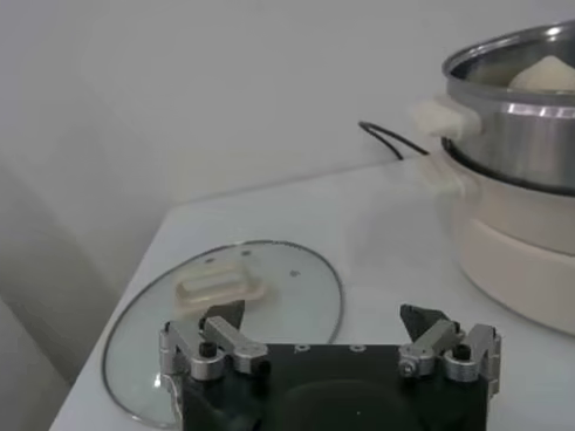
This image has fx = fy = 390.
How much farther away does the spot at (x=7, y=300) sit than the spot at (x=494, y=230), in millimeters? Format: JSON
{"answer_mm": 549}
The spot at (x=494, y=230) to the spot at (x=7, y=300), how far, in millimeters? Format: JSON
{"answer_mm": 1006}
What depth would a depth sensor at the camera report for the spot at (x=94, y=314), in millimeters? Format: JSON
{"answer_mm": 915}
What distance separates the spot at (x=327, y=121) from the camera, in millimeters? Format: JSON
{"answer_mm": 679}
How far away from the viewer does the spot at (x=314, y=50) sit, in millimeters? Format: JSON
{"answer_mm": 620}
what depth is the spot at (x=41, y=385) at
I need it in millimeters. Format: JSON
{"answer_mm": 763}
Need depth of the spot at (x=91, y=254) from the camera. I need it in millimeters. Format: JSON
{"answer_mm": 826}
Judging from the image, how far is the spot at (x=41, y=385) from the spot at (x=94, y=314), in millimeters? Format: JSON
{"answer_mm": 184}
